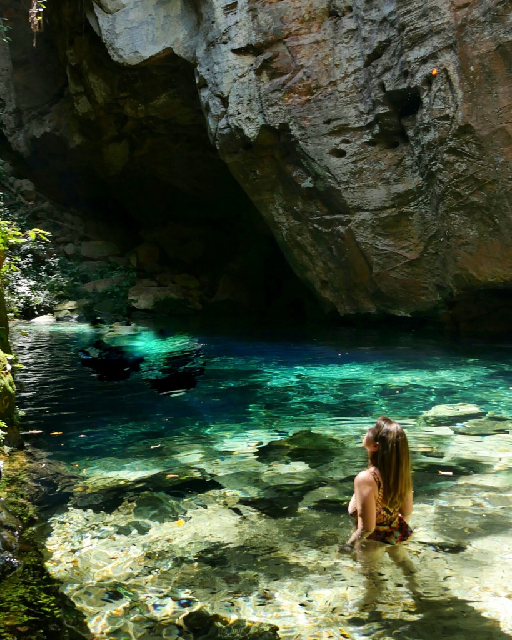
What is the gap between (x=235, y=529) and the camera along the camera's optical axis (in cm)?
355

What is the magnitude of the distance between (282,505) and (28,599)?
1.71 m

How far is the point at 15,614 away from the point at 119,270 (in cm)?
1574

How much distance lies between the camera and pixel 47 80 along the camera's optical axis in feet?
59.9

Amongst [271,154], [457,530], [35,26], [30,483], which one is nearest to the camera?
[457,530]

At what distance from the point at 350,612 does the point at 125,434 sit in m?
3.57

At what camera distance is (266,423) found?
594 centimetres

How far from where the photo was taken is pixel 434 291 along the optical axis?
10.3 meters

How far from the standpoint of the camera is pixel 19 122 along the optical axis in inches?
719

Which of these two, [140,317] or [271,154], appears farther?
[140,317]

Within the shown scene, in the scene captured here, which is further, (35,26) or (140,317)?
(140,317)

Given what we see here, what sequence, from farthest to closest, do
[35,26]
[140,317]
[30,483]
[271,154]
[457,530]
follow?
[140,317]
[271,154]
[35,26]
[30,483]
[457,530]

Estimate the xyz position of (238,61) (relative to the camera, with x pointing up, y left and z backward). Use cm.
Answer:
(480, 32, -1076)

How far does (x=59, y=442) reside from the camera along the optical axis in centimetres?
549

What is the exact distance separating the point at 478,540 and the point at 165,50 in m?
11.9

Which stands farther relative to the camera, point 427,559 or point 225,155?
point 225,155

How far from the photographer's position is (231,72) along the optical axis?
10.8m

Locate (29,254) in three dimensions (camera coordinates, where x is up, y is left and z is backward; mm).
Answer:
(1979, 6856, -17562)

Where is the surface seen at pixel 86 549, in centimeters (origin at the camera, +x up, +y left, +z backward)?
(-130, 96, -328)

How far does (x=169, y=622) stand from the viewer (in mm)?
2578

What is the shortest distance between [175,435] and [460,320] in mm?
7248

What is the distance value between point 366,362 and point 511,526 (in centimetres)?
545

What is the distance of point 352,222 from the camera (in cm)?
1058
